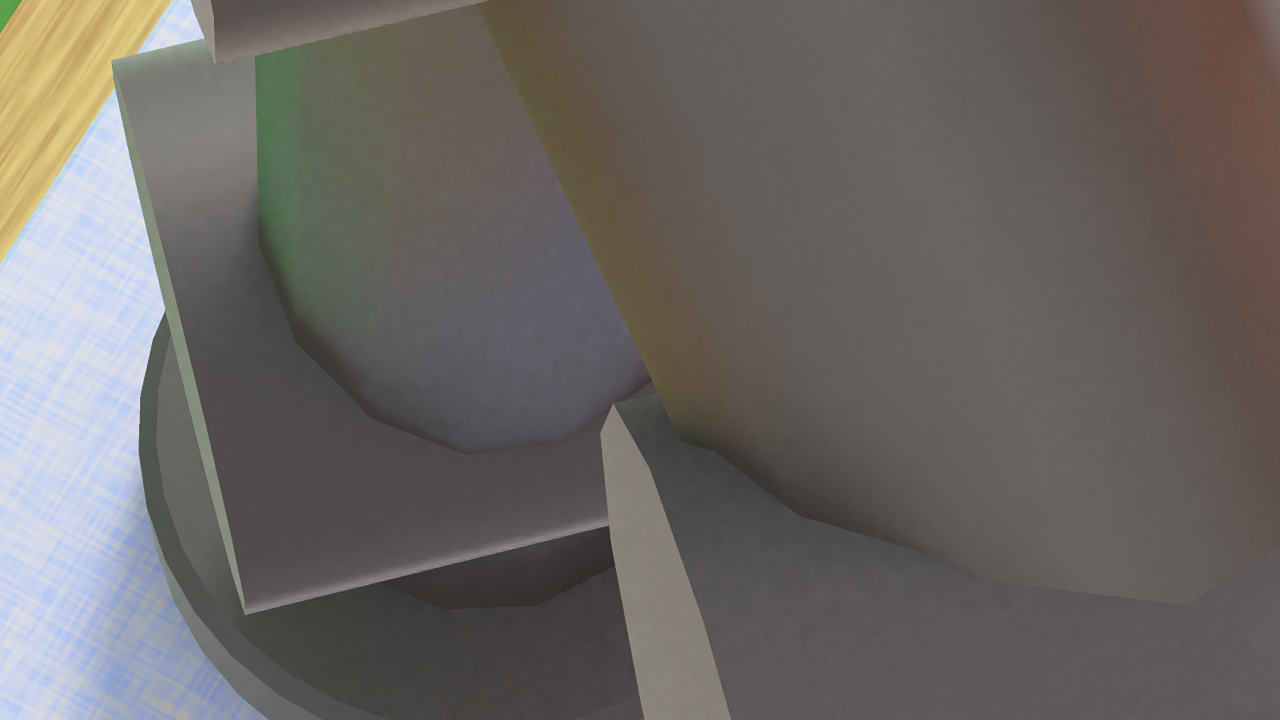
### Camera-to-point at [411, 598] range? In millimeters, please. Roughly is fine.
1150 mm

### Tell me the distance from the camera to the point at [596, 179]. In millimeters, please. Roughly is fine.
602 mm

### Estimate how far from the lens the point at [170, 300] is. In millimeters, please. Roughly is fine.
1066 mm

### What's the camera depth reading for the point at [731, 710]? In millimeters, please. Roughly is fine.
592 mm

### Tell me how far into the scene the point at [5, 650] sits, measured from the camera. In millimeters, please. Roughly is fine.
1182 mm

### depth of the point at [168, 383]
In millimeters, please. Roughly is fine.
1166 mm

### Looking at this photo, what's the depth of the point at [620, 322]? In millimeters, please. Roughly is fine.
927 mm

